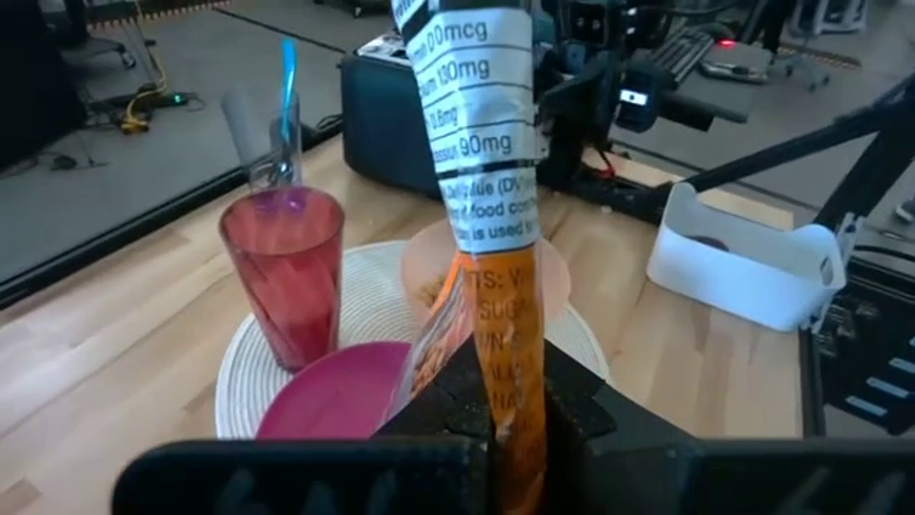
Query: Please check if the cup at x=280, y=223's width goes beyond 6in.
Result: No
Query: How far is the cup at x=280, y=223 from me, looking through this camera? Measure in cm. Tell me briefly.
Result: The depth of the cup at x=280, y=223 is 38.7cm.
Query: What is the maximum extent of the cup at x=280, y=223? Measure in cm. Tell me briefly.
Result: Measured along its longest side, the cup at x=280, y=223 is about 15.2cm.
